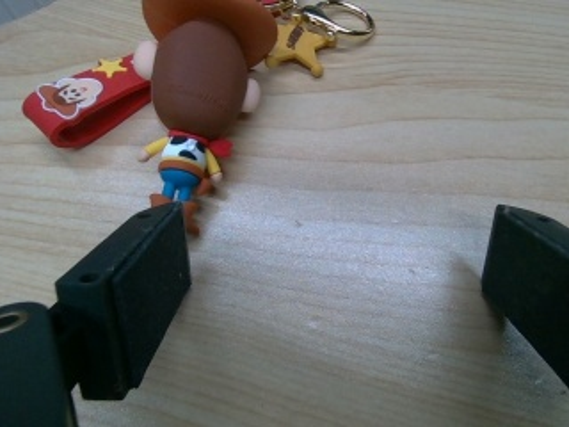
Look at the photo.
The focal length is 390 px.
* **closest to lens, point (x=173, y=333) or point (x=457, y=80):** point (x=173, y=333)
* **which nearer point (x=176, y=335) vs point (x=120, y=262):** point (x=120, y=262)
* **distant one of point (x=166, y=221), point (x=363, y=180):** point (x=363, y=180)
* **point (x=548, y=175) observed depth (mm):** 114
